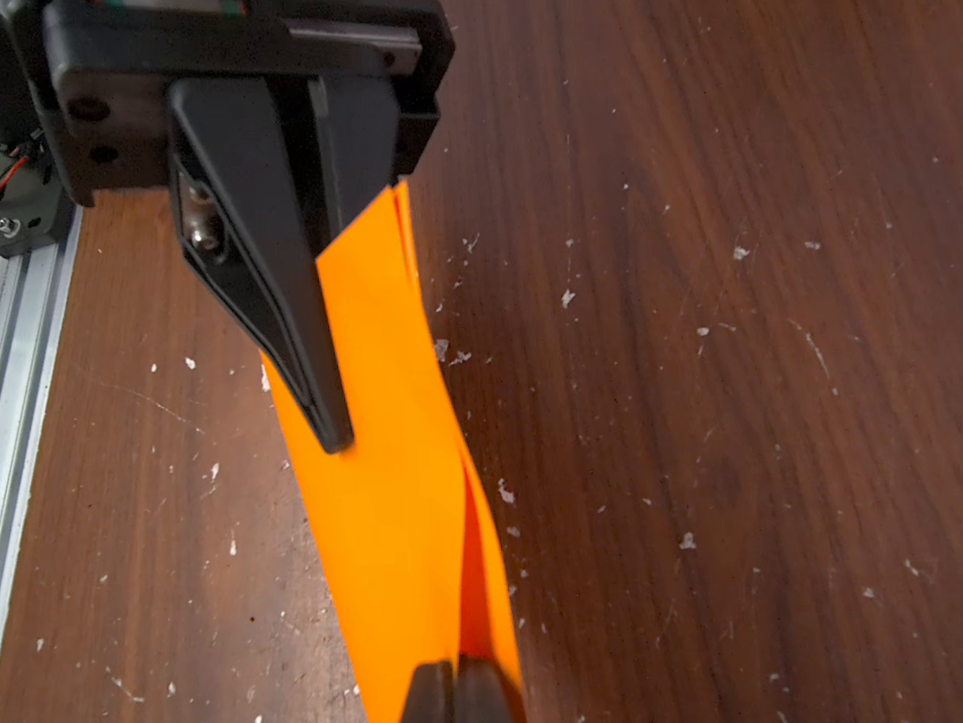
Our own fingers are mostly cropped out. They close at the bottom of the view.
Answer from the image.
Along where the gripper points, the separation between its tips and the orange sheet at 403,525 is 0.024 meters.
